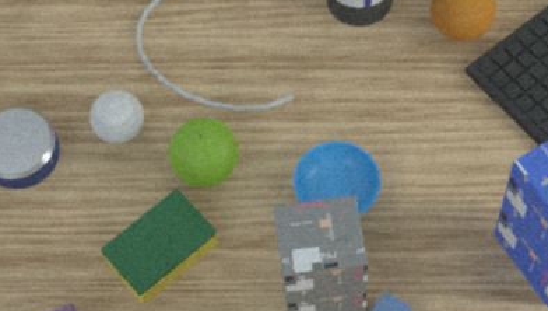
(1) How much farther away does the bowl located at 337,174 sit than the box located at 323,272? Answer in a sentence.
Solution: The bowl located at 337,174 sits 0.27 m further back.
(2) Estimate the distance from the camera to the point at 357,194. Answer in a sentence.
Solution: The camera is 1.34 m from the point at 357,194.
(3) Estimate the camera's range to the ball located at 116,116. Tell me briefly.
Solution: Close to 1.34 m.
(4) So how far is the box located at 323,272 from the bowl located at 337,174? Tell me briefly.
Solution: roughly 0.28 m
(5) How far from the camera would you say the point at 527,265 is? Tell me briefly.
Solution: Looks like 1.27 m.
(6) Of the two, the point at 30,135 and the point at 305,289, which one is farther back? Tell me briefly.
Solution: The point at 30,135, by depth.
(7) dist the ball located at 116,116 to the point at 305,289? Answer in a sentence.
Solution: It's about 0.33 m.
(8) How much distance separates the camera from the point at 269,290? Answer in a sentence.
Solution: The camera is 1.31 m from the point at 269,290.
